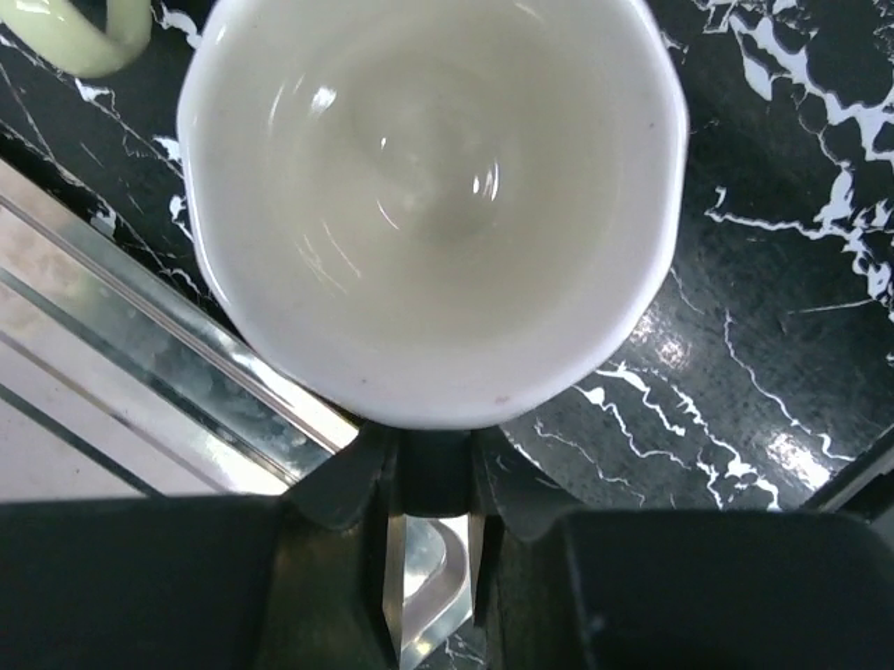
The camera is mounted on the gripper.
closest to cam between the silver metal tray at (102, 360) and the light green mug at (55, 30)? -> The light green mug
